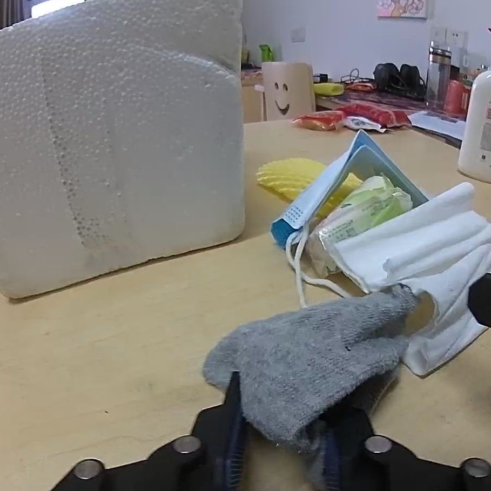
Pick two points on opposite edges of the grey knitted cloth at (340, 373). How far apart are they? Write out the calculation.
Physical span ~ 4.7 cm
Edge pixels: (289, 312), (371, 409)
Span in pixels = sqrt((371 - 289)**2 + (409 - 312)**2) = 127 px
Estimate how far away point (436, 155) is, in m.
0.407
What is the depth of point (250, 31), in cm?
213.5
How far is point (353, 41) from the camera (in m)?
1.271
